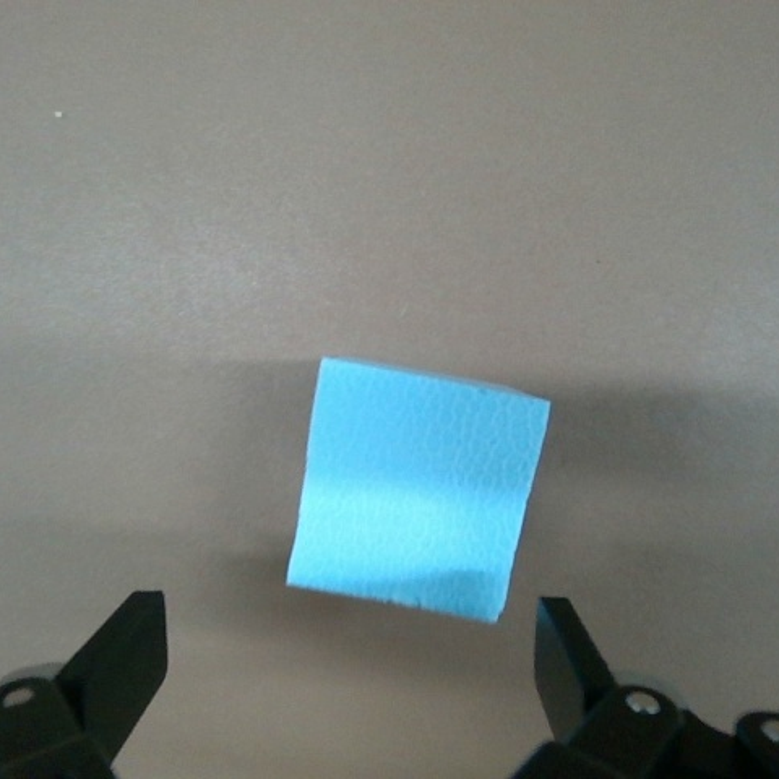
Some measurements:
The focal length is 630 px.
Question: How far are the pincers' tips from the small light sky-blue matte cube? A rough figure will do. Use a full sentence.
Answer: The Euclidean distance from the gripper fingertips to the small light sky-blue matte cube is 0.05 meters.

